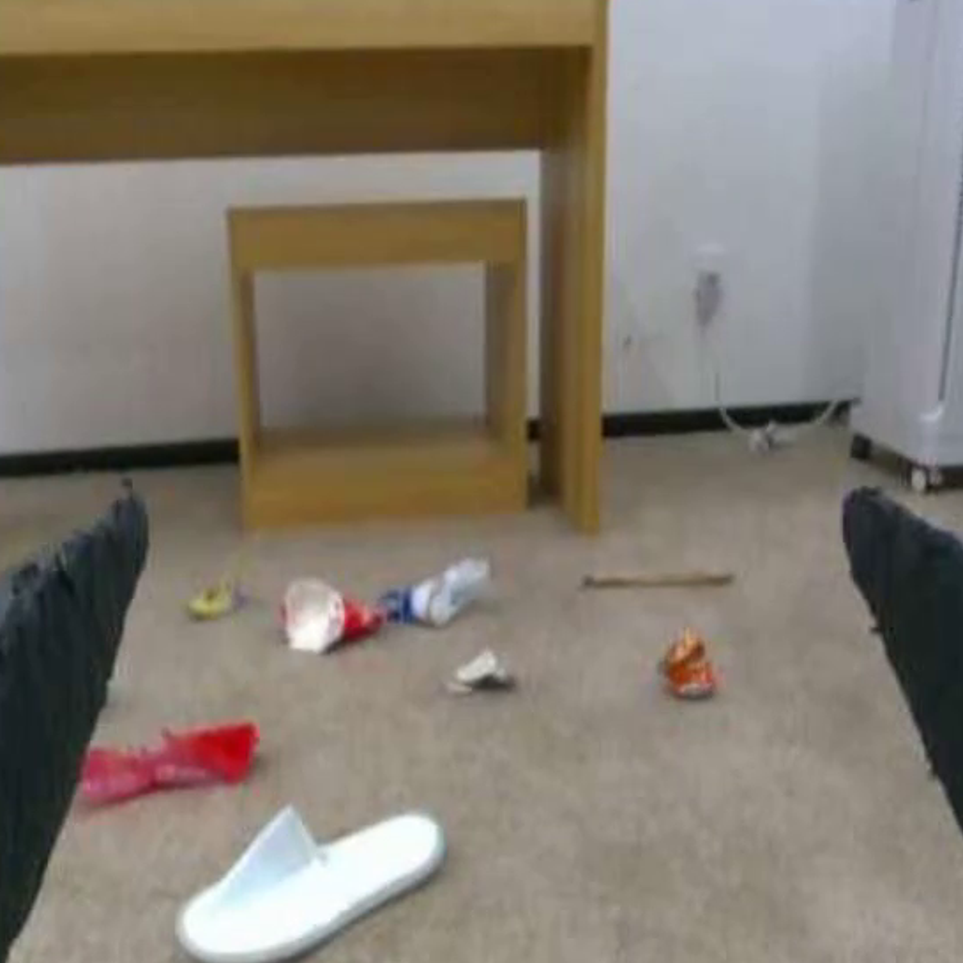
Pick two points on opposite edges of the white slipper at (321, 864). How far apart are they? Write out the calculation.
Physical span ~ 24.2 cm
Edge pixels: (185, 947), (404, 815)
Span in pixels = sqrt((404 - 185)**2 + (947 - 815)**2) = 256 px
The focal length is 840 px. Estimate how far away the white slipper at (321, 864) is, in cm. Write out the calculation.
Depth = focal length * physical span / span in pixels = 840 * 24.2 / 256 = 79.4 cm
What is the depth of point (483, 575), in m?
1.34
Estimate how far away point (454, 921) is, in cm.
79.1
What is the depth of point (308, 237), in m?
1.63
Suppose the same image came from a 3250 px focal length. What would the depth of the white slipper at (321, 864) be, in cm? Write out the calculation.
Depth = focal length * physical span / span in pixels = 3250 * 24.2 / 256 = 307.2 cm
